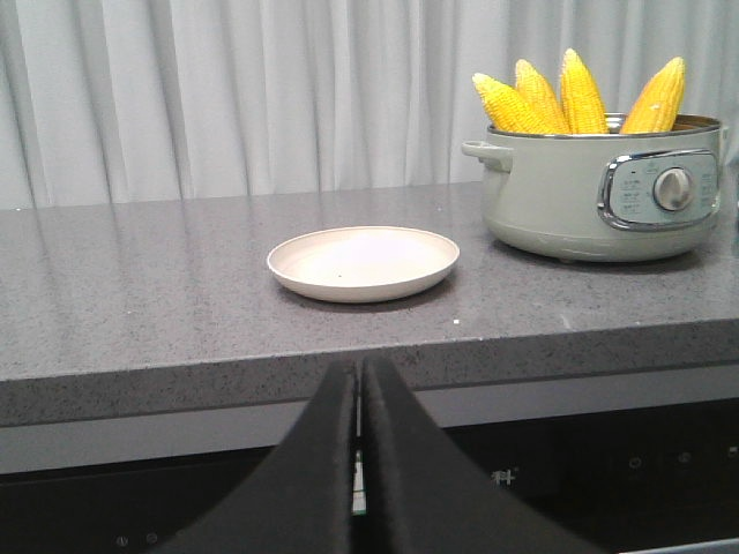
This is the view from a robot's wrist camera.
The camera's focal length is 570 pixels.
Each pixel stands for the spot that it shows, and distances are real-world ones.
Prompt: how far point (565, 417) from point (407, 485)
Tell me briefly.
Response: The straight-line distance between point (565, 417) and point (407, 485) is 0.468 m.

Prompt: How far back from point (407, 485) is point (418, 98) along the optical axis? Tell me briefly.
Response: The extra depth of point (418, 98) over point (407, 485) is 0.972 m.

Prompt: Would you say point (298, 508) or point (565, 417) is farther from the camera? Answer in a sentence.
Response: Of the two, point (298, 508) and point (565, 417), the farther is point (565, 417).

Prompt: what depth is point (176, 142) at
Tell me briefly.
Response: The z-distance from the camera to point (176, 142) is 1.033 m.

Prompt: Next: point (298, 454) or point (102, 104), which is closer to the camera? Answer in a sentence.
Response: Comparing point (298, 454) with point (102, 104), the nearer to the camera is point (298, 454).

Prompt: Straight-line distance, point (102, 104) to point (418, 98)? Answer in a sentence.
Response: Measured point to point, point (102, 104) and point (418, 98) are 0.558 m apart.

